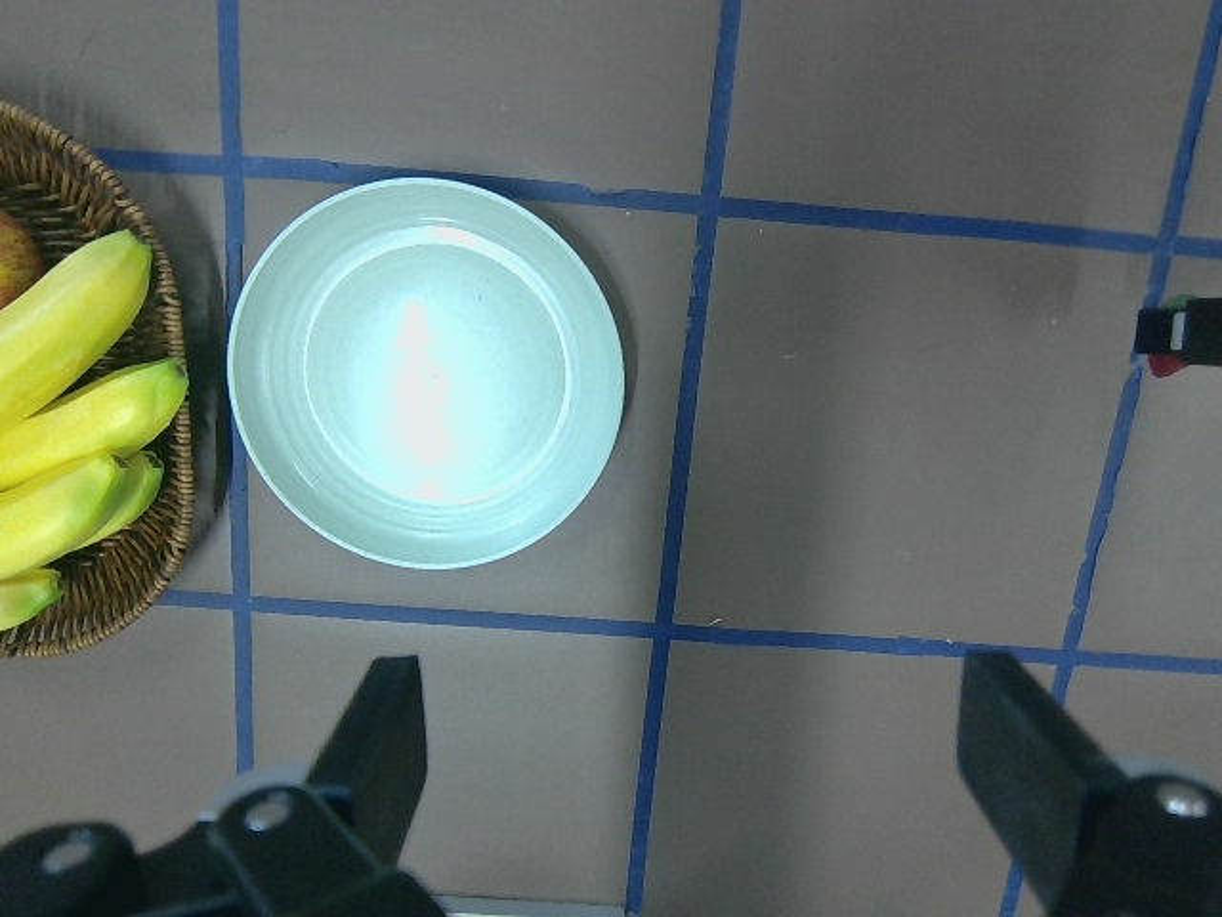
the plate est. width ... 19.7cm
